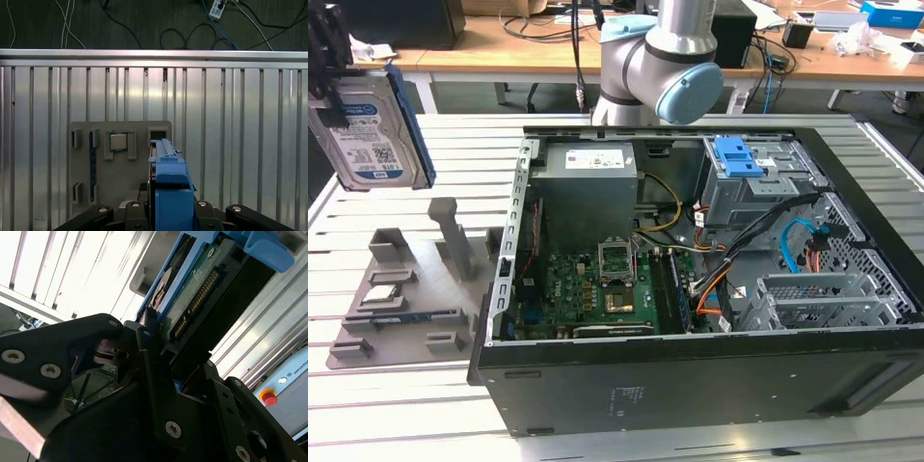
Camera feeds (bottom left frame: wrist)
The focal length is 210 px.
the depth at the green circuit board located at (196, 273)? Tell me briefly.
The range from the camera to the green circuit board located at (196, 273) is 0.123 m.

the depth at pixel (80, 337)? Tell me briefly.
The range from the camera to pixel (80, 337) is 0.090 m.

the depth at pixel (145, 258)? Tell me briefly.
The range from the camera to pixel (145, 258) is 0.347 m.

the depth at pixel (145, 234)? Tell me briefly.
The range from the camera to pixel (145, 234) is 0.330 m.

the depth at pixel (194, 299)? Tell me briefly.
The range from the camera to pixel (194, 299) is 0.111 m.

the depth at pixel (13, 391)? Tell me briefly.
The range from the camera to pixel (13, 391) is 0.062 m.

